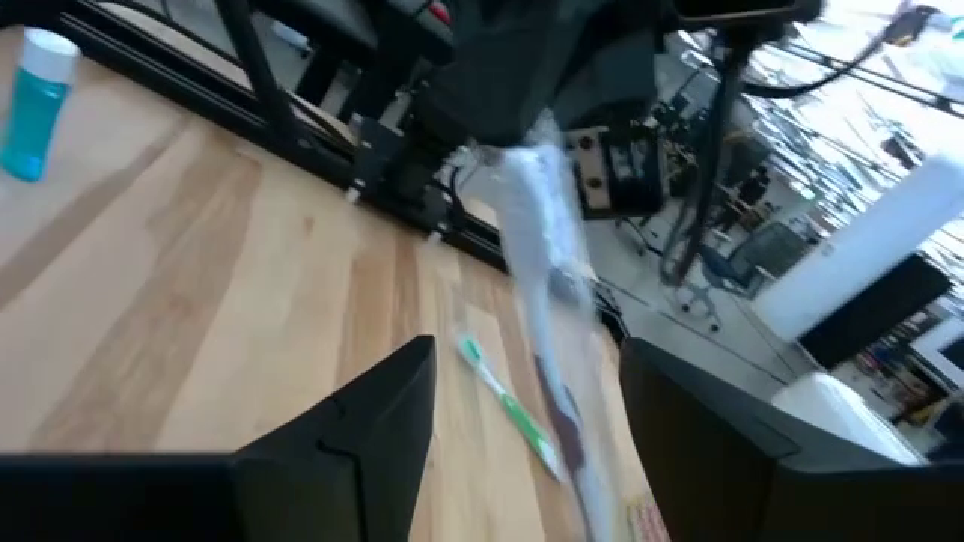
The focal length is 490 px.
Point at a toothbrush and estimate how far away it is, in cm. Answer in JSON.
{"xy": [536, 437], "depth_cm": 42.4}
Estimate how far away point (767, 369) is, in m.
4.637
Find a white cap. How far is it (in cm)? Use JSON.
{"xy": [51, 53], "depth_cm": 27.9}
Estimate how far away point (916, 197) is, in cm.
458.1
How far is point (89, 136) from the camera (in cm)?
37.2
